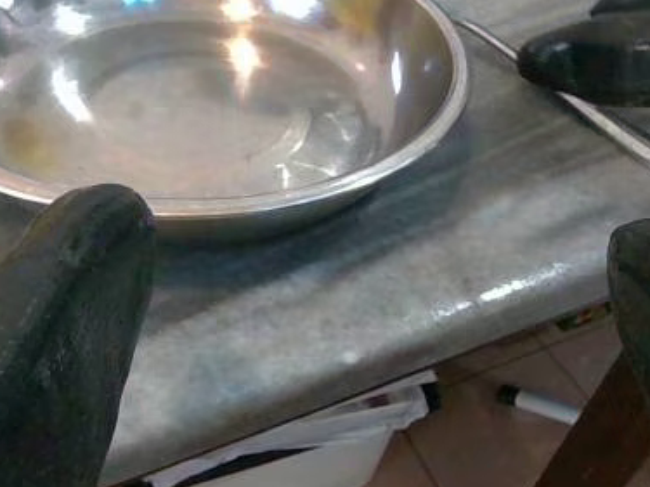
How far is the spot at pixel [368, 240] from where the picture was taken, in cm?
19.0 cm
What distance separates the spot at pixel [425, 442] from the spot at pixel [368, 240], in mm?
818 mm
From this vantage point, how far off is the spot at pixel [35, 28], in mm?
222 mm
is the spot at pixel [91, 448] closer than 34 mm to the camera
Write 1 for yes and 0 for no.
0
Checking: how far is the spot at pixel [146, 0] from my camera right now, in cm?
24.4 cm
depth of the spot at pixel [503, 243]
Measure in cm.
19.5 cm
